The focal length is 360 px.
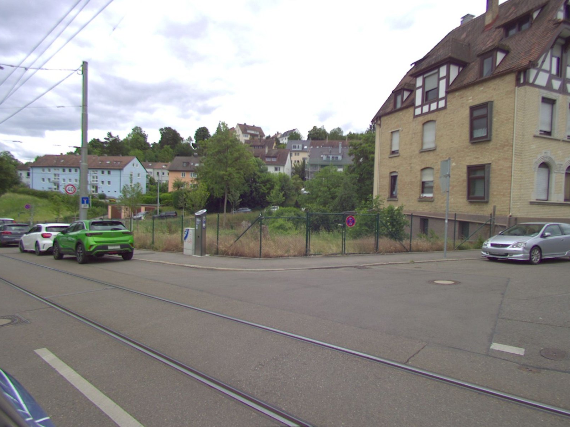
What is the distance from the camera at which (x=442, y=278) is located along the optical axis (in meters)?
9.15

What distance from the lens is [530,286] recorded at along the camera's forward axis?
775 centimetres

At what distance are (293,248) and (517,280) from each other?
7.18 meters

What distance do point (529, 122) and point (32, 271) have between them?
2129cm

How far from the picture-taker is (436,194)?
21.8 meters

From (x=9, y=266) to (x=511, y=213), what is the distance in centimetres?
2151

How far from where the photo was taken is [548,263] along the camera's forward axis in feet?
40.2

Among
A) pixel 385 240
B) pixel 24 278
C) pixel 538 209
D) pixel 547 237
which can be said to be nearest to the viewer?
pixel 24 278

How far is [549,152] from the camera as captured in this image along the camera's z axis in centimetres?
1746

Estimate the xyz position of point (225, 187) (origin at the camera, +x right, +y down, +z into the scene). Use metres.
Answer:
(-9.18, -3.99, 55.71)

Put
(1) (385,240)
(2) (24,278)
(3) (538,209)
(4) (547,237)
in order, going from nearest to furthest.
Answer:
(2) (24,278)
(4) (547,237)
(1) (385,240)
(3) (538,209)

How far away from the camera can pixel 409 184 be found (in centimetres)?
2418

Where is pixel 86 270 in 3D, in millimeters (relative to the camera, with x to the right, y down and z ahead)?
(-6316, 1754, 11495)

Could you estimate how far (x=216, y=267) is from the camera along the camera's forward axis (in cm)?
1096

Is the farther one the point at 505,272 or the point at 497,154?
the point at 497,154

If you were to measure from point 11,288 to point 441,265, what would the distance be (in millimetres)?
12132

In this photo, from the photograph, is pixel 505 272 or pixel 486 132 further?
pixel 486 132

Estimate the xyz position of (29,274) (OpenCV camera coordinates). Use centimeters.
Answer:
(-742, 174, 1056)

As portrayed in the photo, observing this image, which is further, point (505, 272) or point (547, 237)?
point (547, 237)

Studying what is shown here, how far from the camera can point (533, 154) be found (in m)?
17.0

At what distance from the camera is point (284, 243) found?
1483 cm

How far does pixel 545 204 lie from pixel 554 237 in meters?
6.56

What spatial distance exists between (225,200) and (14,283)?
60.1 meters
